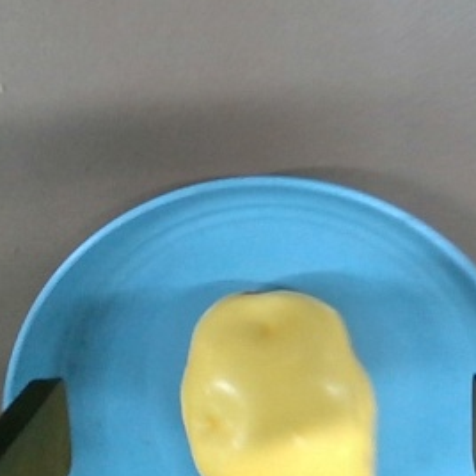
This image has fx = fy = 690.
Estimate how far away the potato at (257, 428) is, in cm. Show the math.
Actual size ≈ 6.3 cm
Edge pixels: (185, 428), (375, 428)
Apparent size = 375 − 185 = 190 px
Depth = focal length × actual size / apparent size = 690 × 6.3 / 190 = 22.9 cm
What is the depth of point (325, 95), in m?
0.25
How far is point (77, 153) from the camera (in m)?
0.26
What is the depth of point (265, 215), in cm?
24.9
